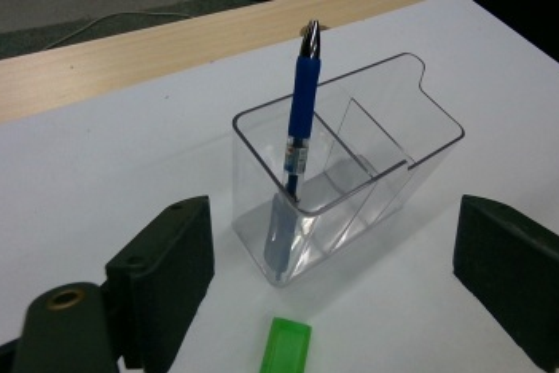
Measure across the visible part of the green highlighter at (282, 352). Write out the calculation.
Real span ≈ 2.1 cm
Opposite edges: (267, 349), (304, 358)
Span in pixels = √((304 - 267)² + (358 - 349)²) = 38 px
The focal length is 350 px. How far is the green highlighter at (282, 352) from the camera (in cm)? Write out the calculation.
Distance from the camera = focal length · real span / span in pixels = 350 · 2.1 / 38 = 19.3 cm
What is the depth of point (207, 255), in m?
0.09
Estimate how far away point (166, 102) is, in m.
0.29
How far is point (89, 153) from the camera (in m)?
0.25
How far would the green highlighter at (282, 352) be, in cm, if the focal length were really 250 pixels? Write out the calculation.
Distance from the camera = focal length · real span / span in pixels = 250 · 2.1 / 38 = 13.8 cm
